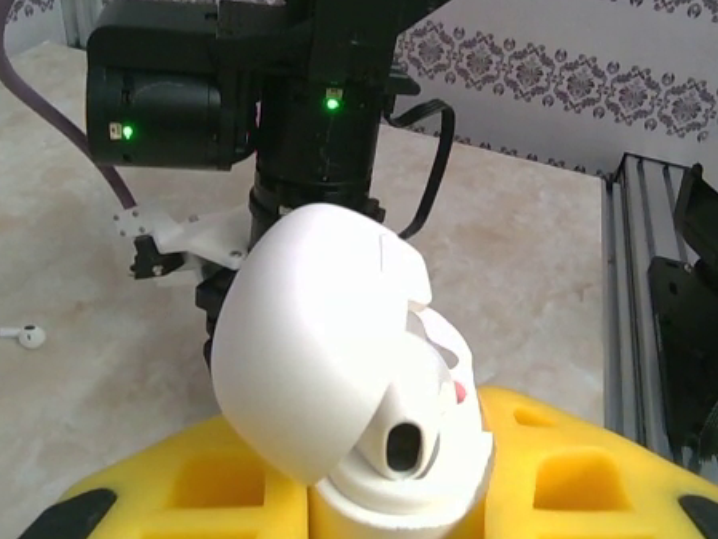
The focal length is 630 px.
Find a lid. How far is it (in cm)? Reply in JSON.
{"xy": [317, 303], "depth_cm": 6.1}
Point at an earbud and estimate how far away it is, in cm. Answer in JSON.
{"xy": [29, 335], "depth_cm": 39.1}
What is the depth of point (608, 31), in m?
0.682
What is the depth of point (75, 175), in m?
0.561
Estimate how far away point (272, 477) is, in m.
0.064
